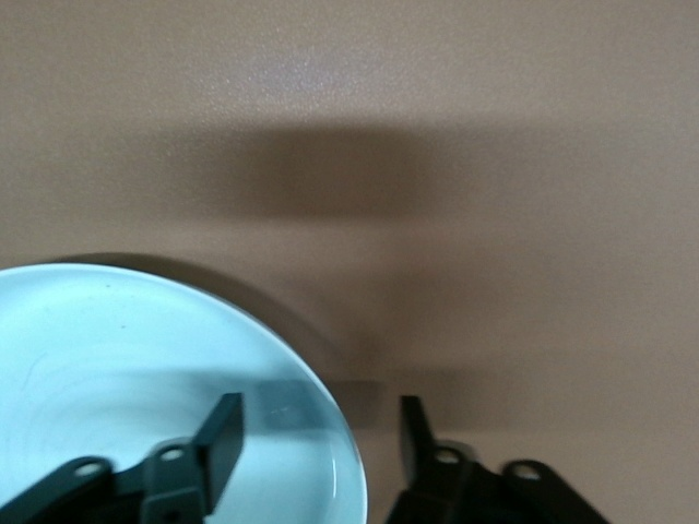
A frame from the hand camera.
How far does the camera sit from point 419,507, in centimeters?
8.8 centimetres
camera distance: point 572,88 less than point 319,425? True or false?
True
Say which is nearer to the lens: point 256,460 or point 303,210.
Point 303,210
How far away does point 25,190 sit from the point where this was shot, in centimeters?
14.2 centimetres
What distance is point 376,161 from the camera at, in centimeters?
14.1 centimetres
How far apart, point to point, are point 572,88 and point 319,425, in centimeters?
14.8 centimetres
